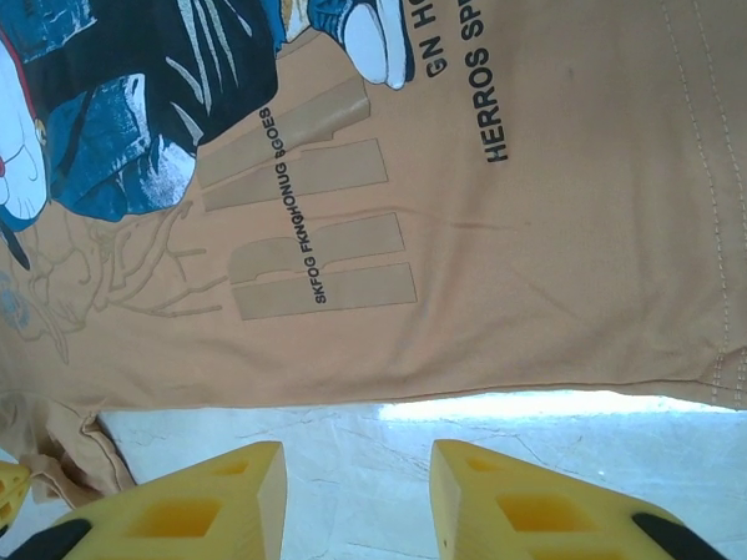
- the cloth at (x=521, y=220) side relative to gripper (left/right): right
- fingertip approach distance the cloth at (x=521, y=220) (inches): 3.8
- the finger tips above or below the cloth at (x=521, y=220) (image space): below
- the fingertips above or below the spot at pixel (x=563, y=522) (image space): above
